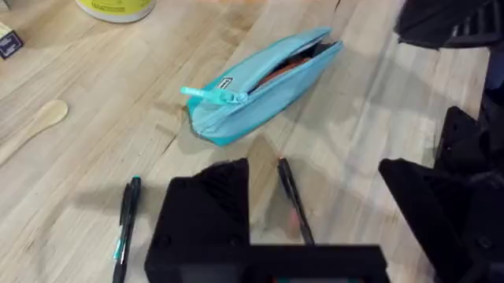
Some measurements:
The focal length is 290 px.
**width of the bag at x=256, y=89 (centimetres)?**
8.4

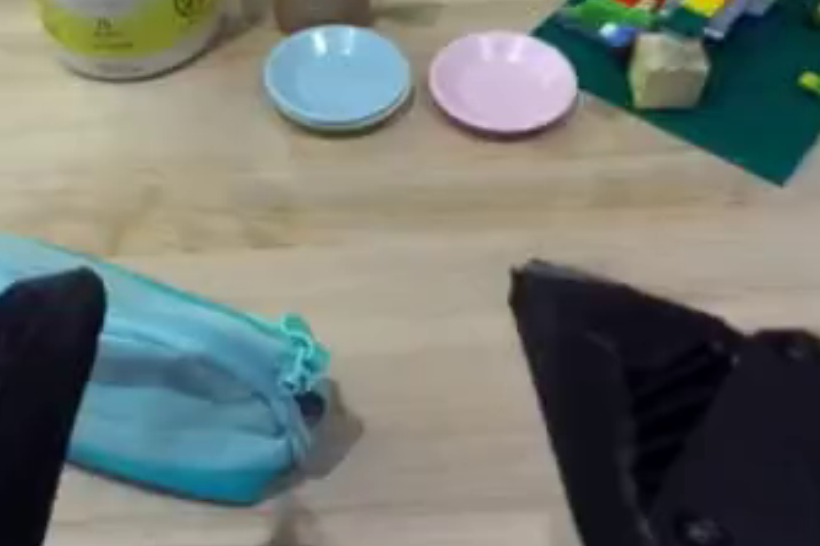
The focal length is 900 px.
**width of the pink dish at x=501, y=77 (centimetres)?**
7.9

